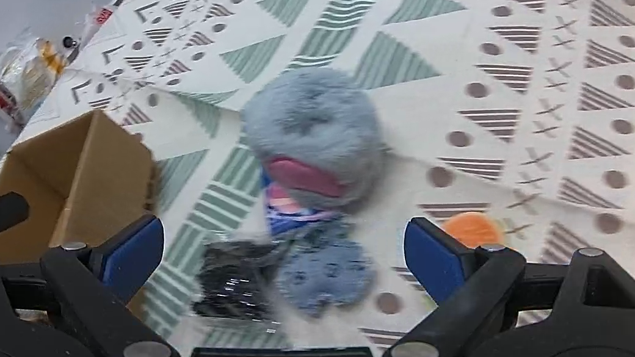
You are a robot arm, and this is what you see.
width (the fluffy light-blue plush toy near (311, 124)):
81 millimeters
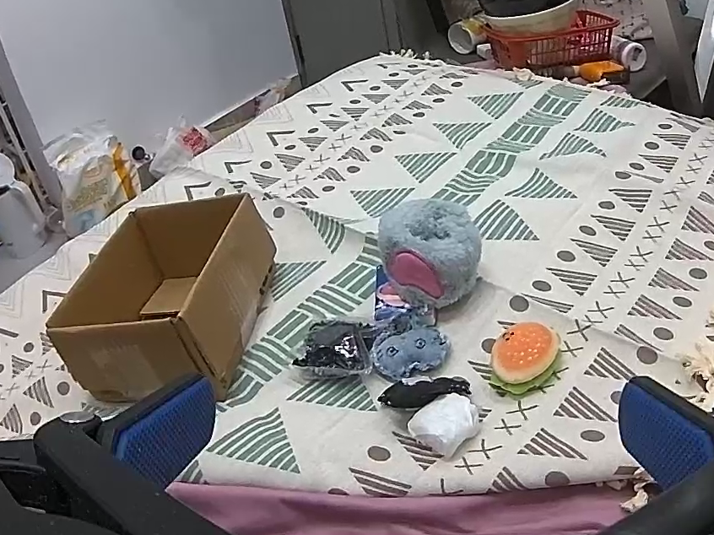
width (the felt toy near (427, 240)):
85 millimeters
